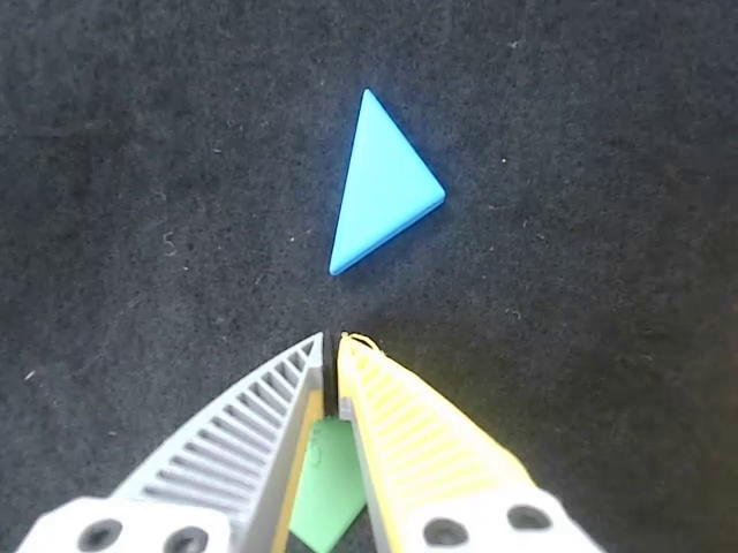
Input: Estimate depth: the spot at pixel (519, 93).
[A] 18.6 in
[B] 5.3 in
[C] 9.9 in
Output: [B] 5.3 in
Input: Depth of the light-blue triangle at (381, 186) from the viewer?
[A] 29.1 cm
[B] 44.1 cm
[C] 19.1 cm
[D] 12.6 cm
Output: [D] 12.6 cm
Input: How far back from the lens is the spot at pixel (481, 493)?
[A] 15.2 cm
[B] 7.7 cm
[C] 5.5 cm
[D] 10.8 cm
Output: [B] 7.7 cm
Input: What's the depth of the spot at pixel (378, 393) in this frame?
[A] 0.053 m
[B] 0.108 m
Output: [B] 0.108 m
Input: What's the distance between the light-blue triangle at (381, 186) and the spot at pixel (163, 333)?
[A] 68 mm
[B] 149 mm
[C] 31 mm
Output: [A] 68 mm
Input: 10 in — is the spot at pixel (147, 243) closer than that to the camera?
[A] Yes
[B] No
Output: [A] Yes
